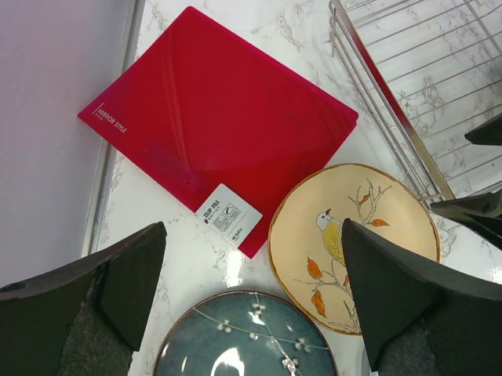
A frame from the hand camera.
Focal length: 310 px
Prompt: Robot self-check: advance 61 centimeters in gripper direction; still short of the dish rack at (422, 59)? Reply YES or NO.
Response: NO

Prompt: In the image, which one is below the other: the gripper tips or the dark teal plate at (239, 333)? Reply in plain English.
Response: The dark teal plate at (239, 333) appears below the gripper tips in the image.

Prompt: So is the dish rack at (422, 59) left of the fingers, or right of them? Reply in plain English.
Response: Right, I think.

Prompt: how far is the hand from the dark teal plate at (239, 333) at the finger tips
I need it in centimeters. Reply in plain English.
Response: Something like 27.1 centimeters.

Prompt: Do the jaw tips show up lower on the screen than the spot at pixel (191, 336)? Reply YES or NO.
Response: NO.

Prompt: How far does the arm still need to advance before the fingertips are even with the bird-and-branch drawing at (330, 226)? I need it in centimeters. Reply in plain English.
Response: Estimated 13.0 centimeters.

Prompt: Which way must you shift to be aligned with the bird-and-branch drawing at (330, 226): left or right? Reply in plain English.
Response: Right.

